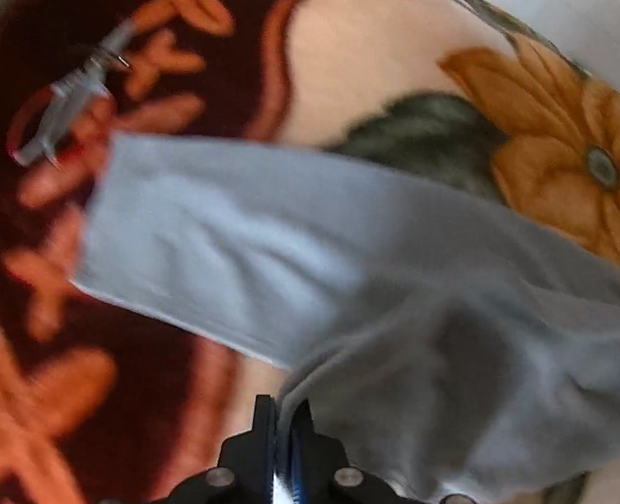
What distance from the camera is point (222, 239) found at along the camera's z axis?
0.252m

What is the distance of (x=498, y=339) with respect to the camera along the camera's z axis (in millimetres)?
181

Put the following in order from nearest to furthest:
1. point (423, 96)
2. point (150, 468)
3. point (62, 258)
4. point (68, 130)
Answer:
point (150, 468)
point (62, 258)
point (68, 130)
point (423, 96)

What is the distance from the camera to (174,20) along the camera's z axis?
34.3 centimetres

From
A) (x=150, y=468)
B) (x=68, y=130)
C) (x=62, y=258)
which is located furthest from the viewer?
(x=68, y=130)

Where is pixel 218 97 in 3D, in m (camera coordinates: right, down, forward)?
(-0.083, -0.150, 0.315)

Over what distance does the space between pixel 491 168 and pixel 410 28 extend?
0.198 m

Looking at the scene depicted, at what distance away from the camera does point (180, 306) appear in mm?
232

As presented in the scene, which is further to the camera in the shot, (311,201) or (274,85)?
(274,85)

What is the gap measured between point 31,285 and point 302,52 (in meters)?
0.342

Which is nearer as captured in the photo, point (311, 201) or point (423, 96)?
point (311, 201)

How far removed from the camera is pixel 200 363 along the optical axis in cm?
21.9

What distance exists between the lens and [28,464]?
0.167 metres

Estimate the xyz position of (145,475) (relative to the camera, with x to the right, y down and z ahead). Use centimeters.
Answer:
(-10.6, 14.2, 18.2)

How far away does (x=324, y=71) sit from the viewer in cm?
34.2

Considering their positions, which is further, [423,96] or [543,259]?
[423,96]

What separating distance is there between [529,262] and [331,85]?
0.800 feet

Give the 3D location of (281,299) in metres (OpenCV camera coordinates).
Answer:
(-0.019, 0.032, 0.241)

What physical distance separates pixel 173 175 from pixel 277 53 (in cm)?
18.7

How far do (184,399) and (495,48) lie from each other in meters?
0.527

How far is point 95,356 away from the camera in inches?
8.26

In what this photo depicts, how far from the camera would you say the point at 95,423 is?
0.190m

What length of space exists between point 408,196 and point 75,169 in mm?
281
